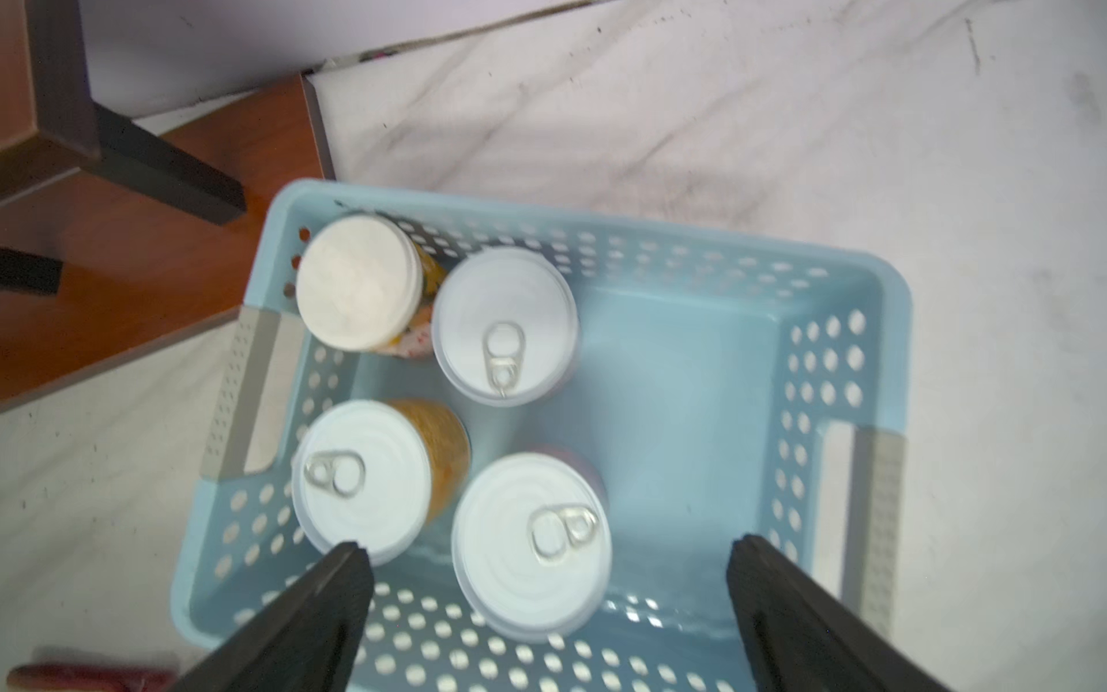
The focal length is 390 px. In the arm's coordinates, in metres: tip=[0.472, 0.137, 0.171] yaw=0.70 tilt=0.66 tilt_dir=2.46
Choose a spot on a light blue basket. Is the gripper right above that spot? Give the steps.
Light blue basket: at (744, 342)
Spot straight below the gripper: (577, 490)
Offset right in the image ≈ 0.099 m
Offset up in the image ≈ 0.075 m
Image right, in the arm's axes = (cos(yaw), sin(yaw)) = (cos(0.70), sin(0.70)) = (0.765, 0.644)
Image up, in the arm's axes = (-sin(yaw), cos(yaw)) = (-0.644, 0.765)
Move = offset right × image right + offset up × image up = 0.099 × (0.765, 0.644) + 0.075 × (-0.644, 0.765) = (0.027, 0.121) m
Target = tip + move = (0.472, 0.137) + (0.027, 0.121) = (0.499, 0.258) m
Length of the move = √(0.027² + 0.121²) = 0.124 m
Lined up (within 0.02 m)? 0.124 ≥ 0.02, so no
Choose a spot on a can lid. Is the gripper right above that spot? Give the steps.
Can lid: at (359, 462)
Spot straight below the gripper: (577, 490)
Offset right in the image ≈ -0.113 m
Offset up in the image ≈ 0.009 m
Image right, in the arm's axes = (cos(yaw), sin(yaw)) = (cos(0.70), sin(0.70)) = (0.765, 0.644)
Image up, in the arm's axes = (-sin(yaw), cos(yaw)) = (-0.644, 0.765)
Move = offset right × image right + offset up × image up = -0.113 × (0.765, 0.644) + 0.009 × (-0.644, 0.765) = (-0.092, -0.066) m
Target = tip + move = (0.472, 0.137) + (-0.092, -0.066) = (0.380, 0.071) m
Length of the move = √((-0.092)² + (-0.066)²) = 0.113 m
Lined up (within 0.02 m)? 0.113 ≥ 0.02, so no
